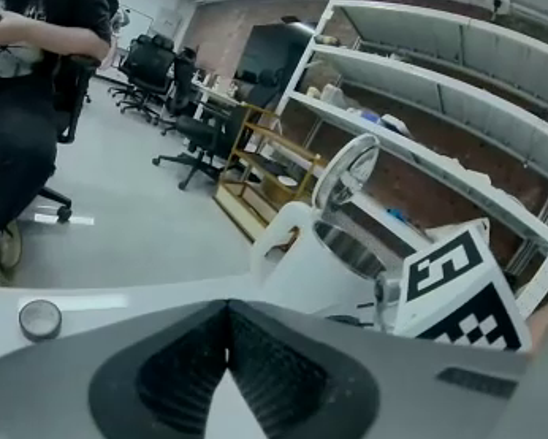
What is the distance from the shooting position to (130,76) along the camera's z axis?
2.543 metres

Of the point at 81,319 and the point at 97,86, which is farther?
the point at 97,86

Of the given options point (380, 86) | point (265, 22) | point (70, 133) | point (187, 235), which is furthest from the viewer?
point (265, 22)

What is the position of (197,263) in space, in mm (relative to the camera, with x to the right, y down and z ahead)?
(-381, 232, 1171)

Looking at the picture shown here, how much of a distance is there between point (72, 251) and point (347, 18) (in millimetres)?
2532

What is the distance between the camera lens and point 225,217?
1.736m

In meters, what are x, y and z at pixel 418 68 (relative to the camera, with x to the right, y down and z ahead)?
(0.893, -0.839, 1.184)

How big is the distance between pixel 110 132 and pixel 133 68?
1539 mm

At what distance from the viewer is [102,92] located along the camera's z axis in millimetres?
2987

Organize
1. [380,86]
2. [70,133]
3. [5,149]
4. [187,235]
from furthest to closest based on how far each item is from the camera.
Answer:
[380,86]
[187,235]
[70,133]
[5,149]

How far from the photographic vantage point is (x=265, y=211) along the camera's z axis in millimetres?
1904

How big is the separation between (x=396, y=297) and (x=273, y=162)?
66.79 inches

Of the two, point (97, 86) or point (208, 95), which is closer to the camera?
point (208, 95)

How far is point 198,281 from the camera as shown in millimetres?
468

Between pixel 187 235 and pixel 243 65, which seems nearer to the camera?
pixel 187 235

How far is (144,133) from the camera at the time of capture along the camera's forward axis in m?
2.336

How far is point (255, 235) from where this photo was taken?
1586 millimetres

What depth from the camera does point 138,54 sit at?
275.1cm

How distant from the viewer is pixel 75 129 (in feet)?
2.266

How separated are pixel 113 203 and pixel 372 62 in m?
1.843

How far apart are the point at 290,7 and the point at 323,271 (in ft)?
12.012

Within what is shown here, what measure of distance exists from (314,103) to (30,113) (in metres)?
1.674

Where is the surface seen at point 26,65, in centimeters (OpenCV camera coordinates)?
(-69.6, -42.9, 36.8)
